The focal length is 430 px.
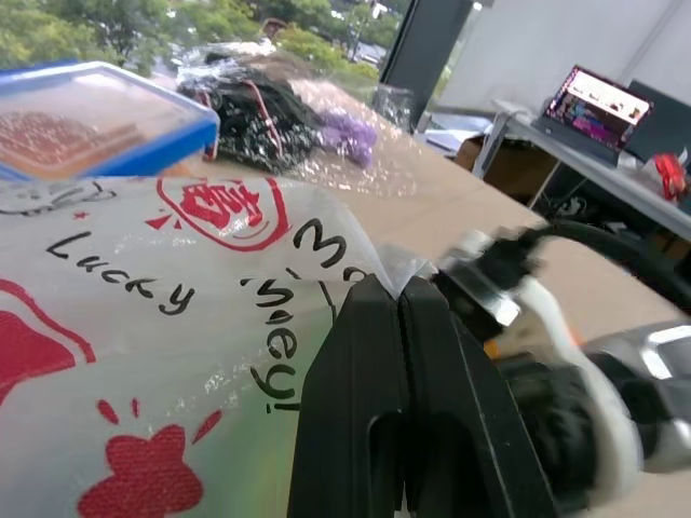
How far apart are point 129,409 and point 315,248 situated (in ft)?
0.197

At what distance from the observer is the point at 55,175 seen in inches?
9.73

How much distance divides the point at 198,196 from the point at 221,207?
0.035ft

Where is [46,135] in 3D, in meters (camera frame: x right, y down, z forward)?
(-0.194, -0.082, 0.271)

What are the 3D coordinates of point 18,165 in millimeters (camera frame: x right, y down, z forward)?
(-190, -55, 242)

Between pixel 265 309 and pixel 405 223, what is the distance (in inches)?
15.39

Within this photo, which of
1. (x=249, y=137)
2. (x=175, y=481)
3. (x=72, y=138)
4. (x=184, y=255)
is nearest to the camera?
(x=175, y=481)

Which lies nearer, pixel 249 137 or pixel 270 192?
pixel 270 192

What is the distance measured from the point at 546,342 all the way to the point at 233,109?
0.391m

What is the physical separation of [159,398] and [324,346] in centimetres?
4.4

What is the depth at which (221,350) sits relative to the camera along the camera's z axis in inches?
4.02

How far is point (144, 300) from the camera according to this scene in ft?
0.373

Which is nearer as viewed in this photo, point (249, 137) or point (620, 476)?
point (620, 476)

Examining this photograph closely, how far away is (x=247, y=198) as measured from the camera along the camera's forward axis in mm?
144

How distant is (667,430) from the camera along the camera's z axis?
16.5cm

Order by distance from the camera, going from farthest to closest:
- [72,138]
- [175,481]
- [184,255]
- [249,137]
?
1. [249,137]
2. [72,138]
3. [184,255]
4. [175,481]

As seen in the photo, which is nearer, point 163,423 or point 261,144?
point 163,423

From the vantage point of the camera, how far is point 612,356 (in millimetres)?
179

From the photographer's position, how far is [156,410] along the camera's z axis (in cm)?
9.1

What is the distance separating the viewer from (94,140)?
11.16 inches

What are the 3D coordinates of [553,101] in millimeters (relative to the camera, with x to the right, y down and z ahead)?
(699, -536, 1411)

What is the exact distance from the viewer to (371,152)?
564mm

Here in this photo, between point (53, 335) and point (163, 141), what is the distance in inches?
9.53
